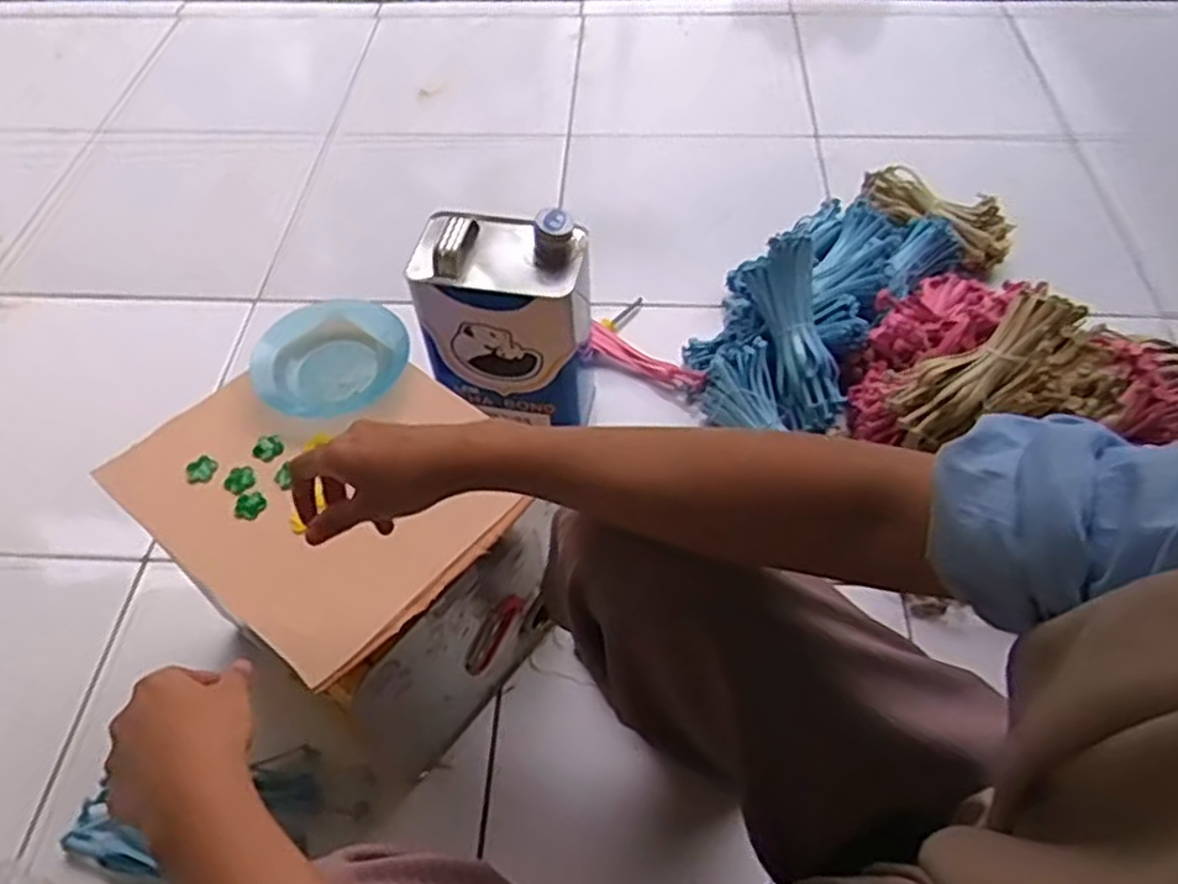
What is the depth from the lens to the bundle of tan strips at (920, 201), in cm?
113.7
